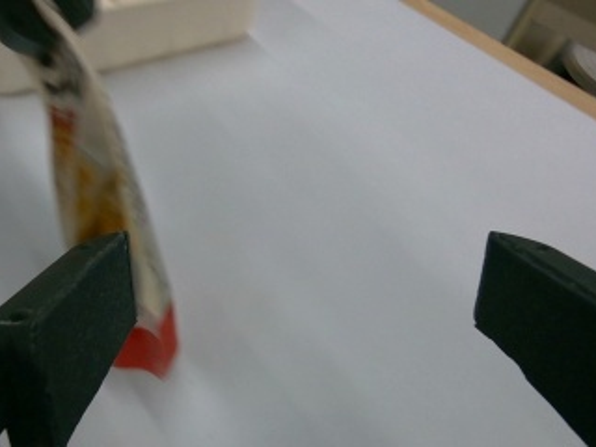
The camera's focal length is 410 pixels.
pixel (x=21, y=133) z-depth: 23.3 cm.
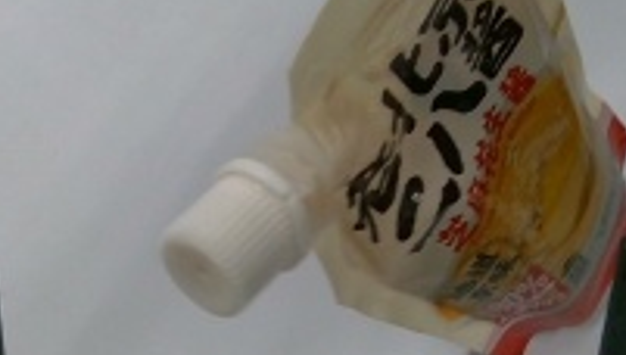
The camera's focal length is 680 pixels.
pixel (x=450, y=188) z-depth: 15.5 cm.
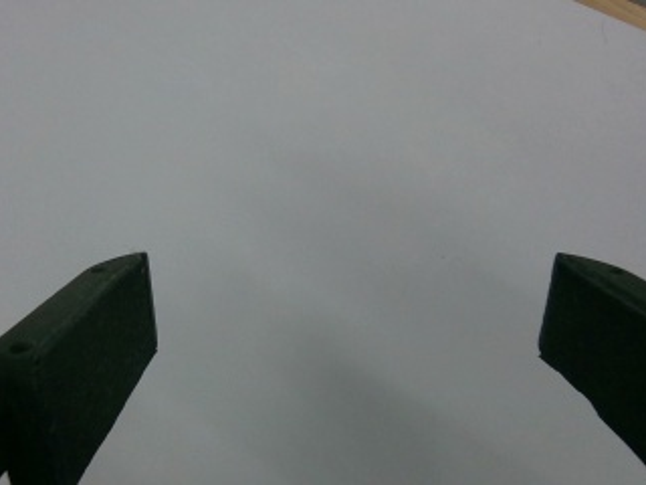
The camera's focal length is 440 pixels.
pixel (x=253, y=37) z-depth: 23.2 cm.
